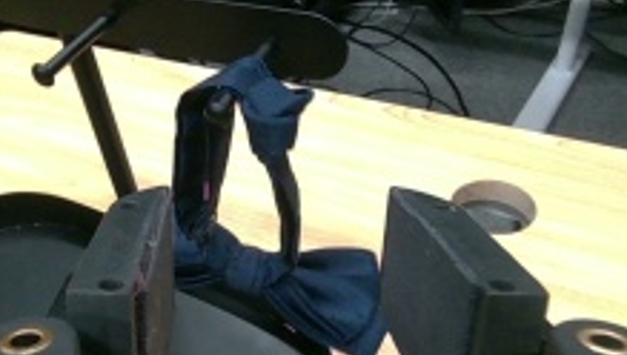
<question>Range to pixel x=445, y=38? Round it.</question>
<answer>184 cm</answer>
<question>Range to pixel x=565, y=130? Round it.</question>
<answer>150 cm</answer>
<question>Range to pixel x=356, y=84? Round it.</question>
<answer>169 cm</answer>
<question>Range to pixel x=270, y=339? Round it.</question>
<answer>33 cm</answer>
